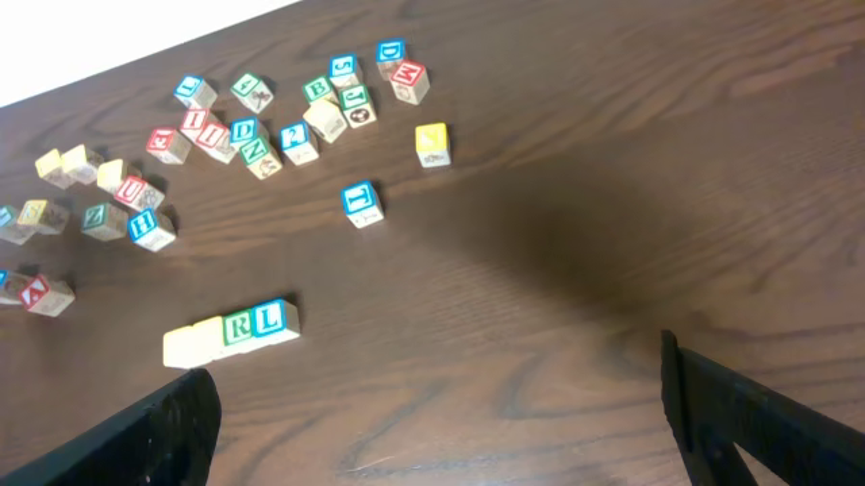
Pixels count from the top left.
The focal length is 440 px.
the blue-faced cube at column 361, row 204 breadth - 0.033 meters
